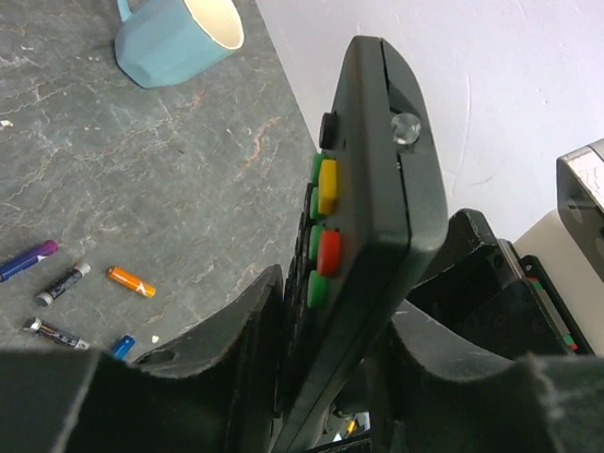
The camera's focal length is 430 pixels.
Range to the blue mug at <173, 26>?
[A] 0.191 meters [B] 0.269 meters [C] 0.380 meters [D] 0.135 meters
C
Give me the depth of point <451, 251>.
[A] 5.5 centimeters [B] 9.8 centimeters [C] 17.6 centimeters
C
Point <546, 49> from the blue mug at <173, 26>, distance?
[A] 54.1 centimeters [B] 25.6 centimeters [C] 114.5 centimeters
A
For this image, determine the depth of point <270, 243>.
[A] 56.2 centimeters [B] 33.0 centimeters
A
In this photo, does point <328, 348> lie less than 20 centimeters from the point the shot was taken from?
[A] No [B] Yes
B
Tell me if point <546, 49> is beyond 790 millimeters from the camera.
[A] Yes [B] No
B
